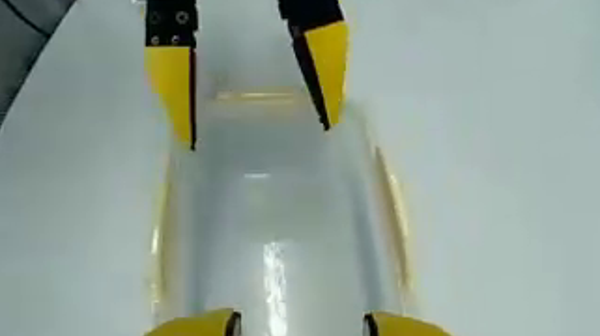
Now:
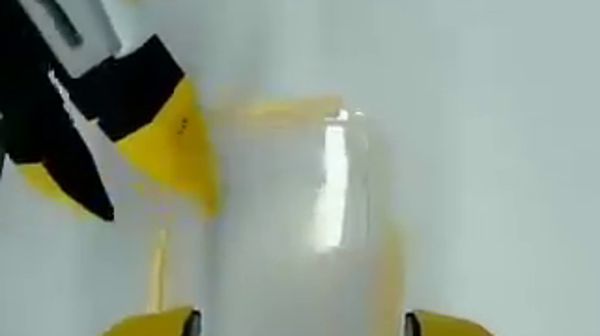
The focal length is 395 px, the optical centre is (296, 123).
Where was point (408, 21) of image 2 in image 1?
[365, 74]
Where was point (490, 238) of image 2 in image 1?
[473, 228]
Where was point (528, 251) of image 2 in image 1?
[510, 235]
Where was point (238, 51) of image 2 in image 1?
[219, 100]
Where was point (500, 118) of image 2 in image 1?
[455, 137]
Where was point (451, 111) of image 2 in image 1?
[413, 135]
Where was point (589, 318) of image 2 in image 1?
[586, 285]
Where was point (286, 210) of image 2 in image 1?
[280, 223]
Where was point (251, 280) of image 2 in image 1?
[251, 293]
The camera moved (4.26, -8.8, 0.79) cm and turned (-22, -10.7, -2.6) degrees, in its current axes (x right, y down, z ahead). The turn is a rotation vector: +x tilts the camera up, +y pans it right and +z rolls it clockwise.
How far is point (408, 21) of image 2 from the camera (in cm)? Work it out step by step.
Same point in image 1: (365, 74)
Lens distortion: too large to triangulate
Estimated depth ≈ 28.5 cm
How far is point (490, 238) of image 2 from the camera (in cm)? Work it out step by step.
Same point in image 1: (473, 228)
Lens distortion: too large to triangulate
Estimated depth ≈ 22.5 cm
